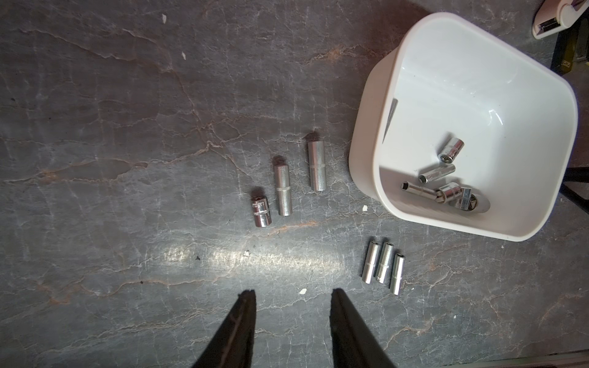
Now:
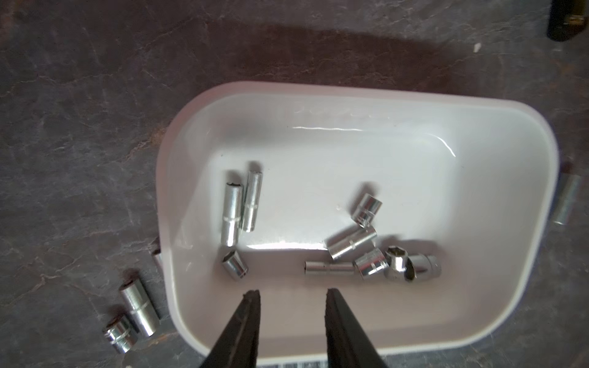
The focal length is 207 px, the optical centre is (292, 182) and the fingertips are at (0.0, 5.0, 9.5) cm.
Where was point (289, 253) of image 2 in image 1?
[395, 173]
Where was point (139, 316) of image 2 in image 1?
[284, 195]
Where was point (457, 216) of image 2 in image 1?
[498, 172]
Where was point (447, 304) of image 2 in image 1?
[496, 225]
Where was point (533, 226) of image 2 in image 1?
[558, 173]
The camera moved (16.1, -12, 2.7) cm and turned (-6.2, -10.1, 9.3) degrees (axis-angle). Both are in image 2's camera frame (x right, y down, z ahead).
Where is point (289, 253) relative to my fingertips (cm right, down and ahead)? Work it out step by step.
Match in image 1: (395, 173)
Lens distortion: small
Corrected for the turn = (395, 173) rotated by (6.2, 10.1, -9.3) degrees = (442, 126)
Shift in x = 442 - 289 = 153 px
Pixels from centre = 442 - 292 = 150 px
Depth = (focal length * move right - pixels from centre * move ahead) / shift = (207 * 16.1 - 150 * 2.7) / 153 = (3332.7 - 405) / 153 = 2927.7 / 153 = 19.1 cm
Right of the camera ≈ -0.3 cm
Down from the camera ≈ 6.1 cm
Offset = (right, down, depth) - fingertips = (-0.3, 6.1, 19.1) - (0.0, 5.0, 9.5) = (-0.3, 1.1, 9.6) cm
Between the fingers? no
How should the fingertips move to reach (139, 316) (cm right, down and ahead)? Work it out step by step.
Match in image 1: (284, 195)
Lens distortion: small
Corrected for the turn = (284, 195) rotated by (6.2, 10.1, -9.3) degrees = (321, 171)
Shift in x = 321 - 139 = 182 px
Pixels from centre = 321 - 292 = 29 px
Depth = (focal length * move right - pixels from centre * move ahead) / shift = (207 * 16.1 - 29 * 2.7) / 182 = (3332.7 - 78.3) / 182 = 3254.4 / 182 = 17.9 cm
Right of the camera ≈ -13.3 cm
Down from the camera ≈ 10.9 cm
Offset = (right, down, depth) - fingertips = (-13.3, 10.9, 17.9) - (0.0, 5.0, 9.5) = (-13.3, 5.9, 8.4) cm
Between the fingers? no
